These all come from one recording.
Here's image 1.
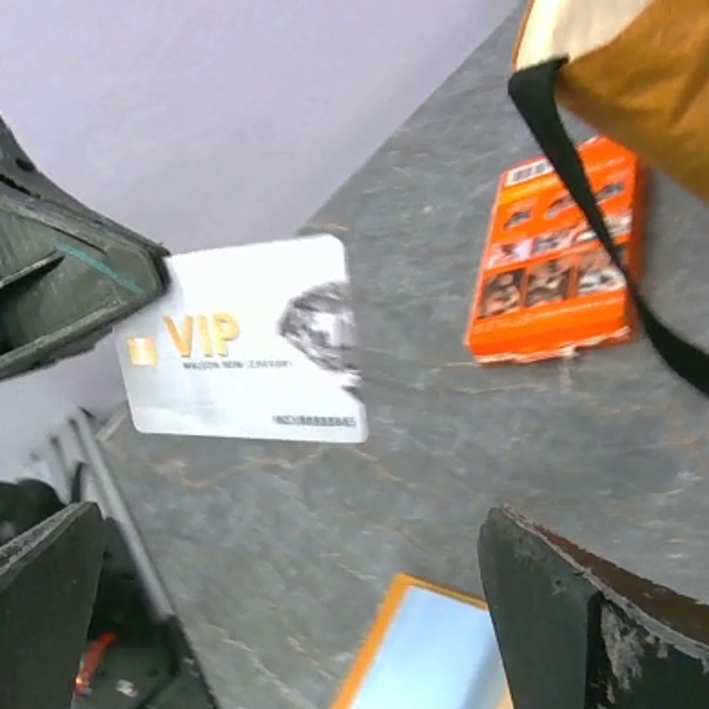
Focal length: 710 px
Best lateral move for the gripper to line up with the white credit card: left.
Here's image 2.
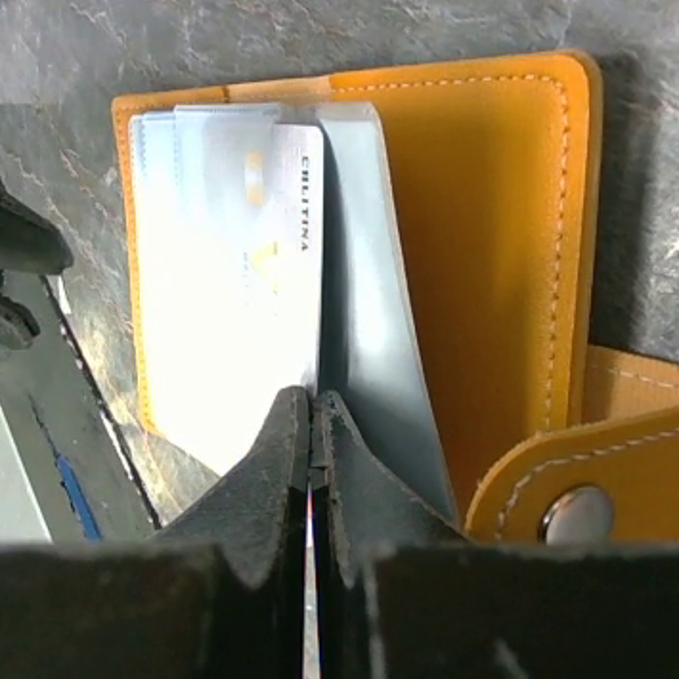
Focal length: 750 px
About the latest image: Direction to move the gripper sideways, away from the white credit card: right.
